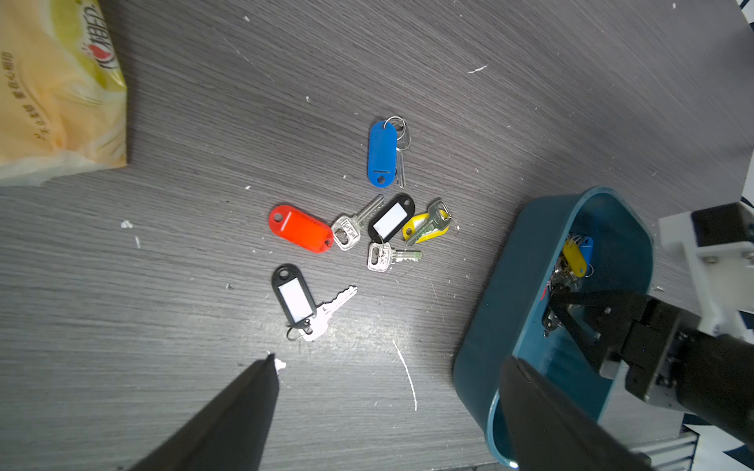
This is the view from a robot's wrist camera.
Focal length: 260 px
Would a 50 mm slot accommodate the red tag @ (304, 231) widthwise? yes
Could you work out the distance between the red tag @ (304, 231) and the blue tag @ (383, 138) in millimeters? 92
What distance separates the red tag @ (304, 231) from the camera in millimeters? 197
